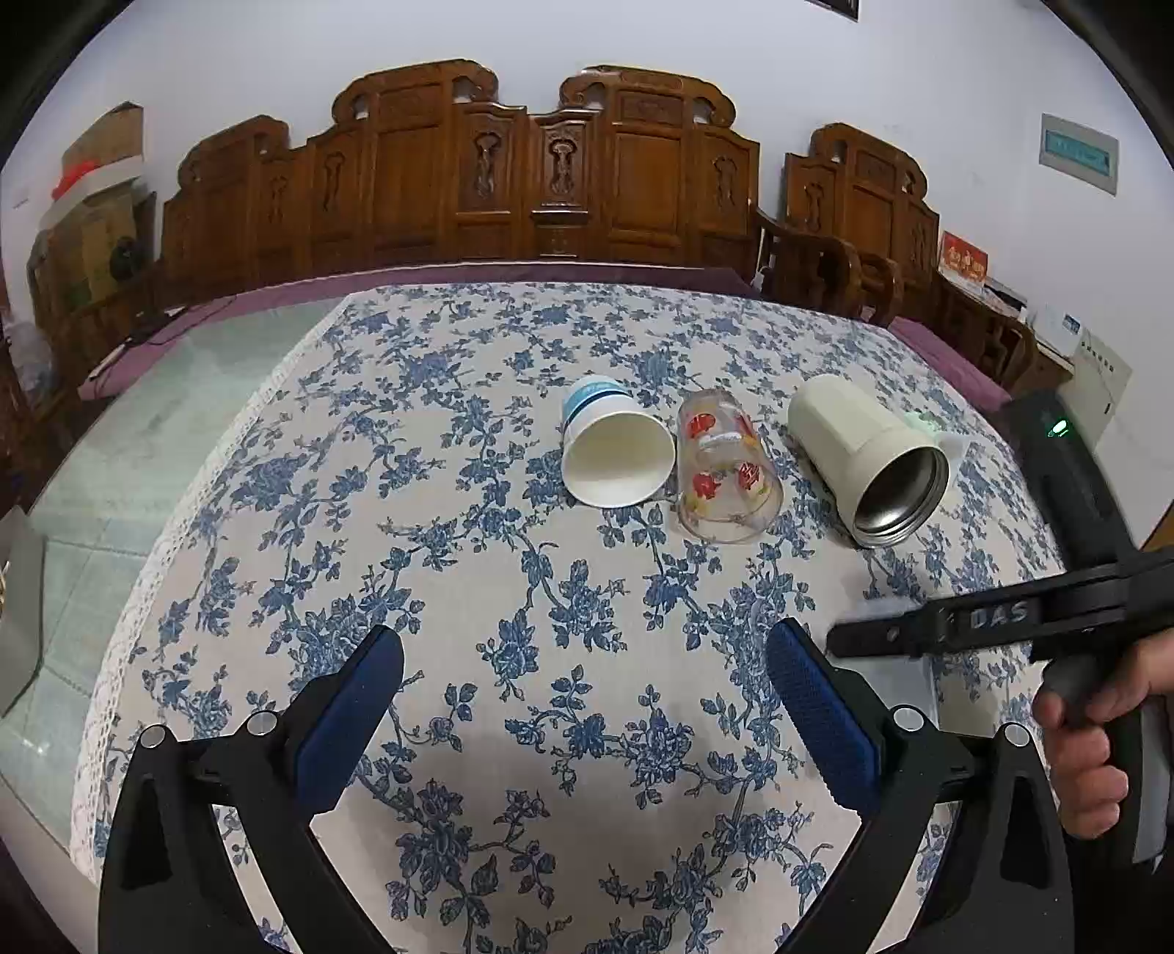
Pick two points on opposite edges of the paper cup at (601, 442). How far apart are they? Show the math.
Physical size ≈ 7.0 cm
Endpoints: (562, 441), (673, 444)
Size in pixels = √((673 - 562)² + (444 - 441)²) = 111 px
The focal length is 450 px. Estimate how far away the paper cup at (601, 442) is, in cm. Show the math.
Distance = focal length · physical size / size in pixels = 450 · 7.0 / 111 = 28.4 cm
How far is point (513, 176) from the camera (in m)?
1.044
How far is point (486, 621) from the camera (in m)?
0.230
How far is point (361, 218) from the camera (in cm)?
104.4
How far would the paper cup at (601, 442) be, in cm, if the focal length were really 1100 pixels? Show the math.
Distance = focal length · physical size / size in pixels = 1100 · 7.0 / 111 = 69.4 cm
